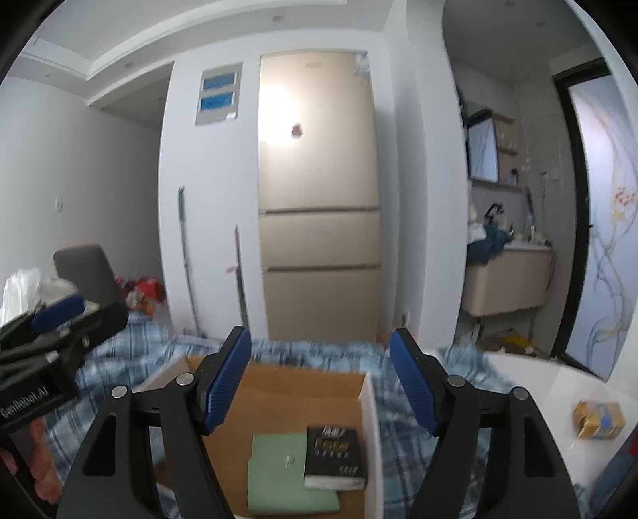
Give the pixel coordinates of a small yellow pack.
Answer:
(598, 413)

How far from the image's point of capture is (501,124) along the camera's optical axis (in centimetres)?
130.2

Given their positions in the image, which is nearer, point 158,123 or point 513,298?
point 513,298

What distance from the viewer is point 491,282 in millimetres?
1119

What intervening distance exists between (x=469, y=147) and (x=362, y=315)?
5.079 feet

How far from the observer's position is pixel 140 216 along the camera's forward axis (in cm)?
259.9

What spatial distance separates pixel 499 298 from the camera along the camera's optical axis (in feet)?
3.765

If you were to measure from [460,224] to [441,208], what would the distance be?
13.7cm

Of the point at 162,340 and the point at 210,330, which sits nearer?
the point at 162,340

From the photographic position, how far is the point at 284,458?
0.172 m

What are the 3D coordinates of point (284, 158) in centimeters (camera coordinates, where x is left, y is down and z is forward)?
(14.8, -46.2, 97.5)

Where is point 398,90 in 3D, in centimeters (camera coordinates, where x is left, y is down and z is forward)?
(-51.8, -114.5, 123.3)

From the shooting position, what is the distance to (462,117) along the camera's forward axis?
40.21 inches

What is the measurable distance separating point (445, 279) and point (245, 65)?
1.956m

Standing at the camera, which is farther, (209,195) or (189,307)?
(189,307)

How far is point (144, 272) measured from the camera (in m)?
2.739

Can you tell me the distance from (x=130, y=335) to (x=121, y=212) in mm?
2948

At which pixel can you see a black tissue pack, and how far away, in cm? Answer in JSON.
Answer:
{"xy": [335, 455], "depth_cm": 15.9}

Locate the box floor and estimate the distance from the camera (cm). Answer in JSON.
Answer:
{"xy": [303, 383], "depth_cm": 26.2}

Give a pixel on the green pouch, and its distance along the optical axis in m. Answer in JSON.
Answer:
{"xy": [283, 471], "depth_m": 0.156}

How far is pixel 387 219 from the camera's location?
5.087 feet

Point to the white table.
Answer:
(538,383)
